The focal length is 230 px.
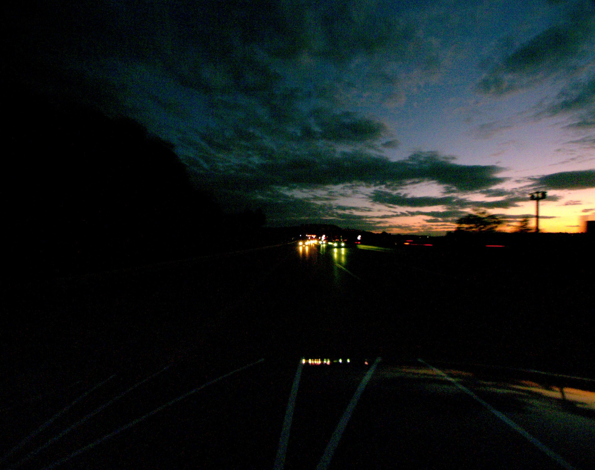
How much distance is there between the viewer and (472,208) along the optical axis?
43013mm

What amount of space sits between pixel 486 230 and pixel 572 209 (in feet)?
154

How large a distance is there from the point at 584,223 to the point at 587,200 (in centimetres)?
50

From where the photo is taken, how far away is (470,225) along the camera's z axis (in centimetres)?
4596

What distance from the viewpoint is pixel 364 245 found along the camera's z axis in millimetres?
37738

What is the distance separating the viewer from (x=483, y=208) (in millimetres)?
41445

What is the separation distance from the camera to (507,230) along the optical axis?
43.4 ft

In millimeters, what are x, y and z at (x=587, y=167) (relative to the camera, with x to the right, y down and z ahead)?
(6222, -1404, 4621)

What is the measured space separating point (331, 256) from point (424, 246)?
29.5 ft

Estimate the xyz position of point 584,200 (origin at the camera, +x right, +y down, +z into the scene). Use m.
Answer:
(6.29, -0.73, 4.68)

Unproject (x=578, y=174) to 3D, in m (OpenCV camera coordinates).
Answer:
(6.26, -1.32, 4.79)

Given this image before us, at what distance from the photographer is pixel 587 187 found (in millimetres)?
4605

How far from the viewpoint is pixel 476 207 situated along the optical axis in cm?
4328

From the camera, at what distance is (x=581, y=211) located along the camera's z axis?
4.72 meters

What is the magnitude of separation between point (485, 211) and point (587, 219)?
1845 inches

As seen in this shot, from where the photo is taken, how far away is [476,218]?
41.9 m

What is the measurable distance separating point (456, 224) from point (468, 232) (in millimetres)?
3923

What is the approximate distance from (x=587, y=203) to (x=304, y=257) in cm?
1842
